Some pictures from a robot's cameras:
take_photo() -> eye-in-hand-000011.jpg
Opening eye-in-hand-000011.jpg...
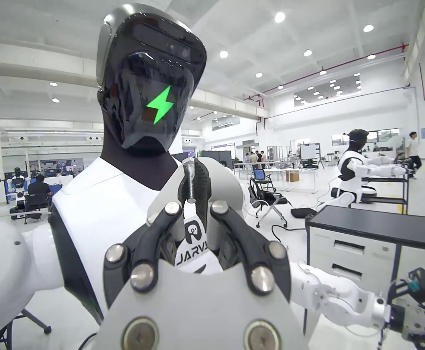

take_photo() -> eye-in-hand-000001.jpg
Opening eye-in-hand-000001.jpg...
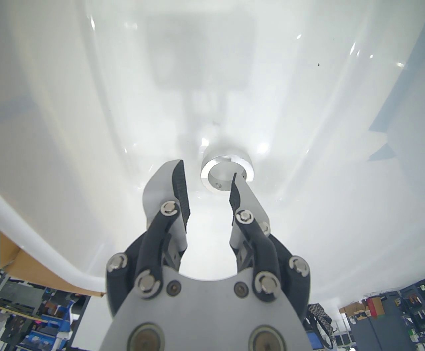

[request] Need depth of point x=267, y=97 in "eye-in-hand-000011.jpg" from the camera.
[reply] 7.52 meters
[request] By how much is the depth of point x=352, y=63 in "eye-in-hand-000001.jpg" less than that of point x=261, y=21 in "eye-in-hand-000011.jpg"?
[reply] 3.59 meters
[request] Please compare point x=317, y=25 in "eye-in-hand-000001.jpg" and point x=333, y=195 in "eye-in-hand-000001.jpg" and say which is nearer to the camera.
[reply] point x=317, y=25 in "eye-in-hand-000001.jpg"
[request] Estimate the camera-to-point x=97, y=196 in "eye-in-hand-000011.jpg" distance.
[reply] 0.23 meters
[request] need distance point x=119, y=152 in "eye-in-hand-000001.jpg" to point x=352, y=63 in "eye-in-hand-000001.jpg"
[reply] 0.20 meters
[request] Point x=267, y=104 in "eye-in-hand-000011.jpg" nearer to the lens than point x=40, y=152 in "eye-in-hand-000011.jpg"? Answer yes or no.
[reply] no
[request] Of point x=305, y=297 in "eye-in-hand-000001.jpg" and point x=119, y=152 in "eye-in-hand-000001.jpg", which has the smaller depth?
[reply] point x=305, y=297 in "eye-in-hand-000001.jpg"
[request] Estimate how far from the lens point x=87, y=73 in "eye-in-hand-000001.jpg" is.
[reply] 0.11 meters
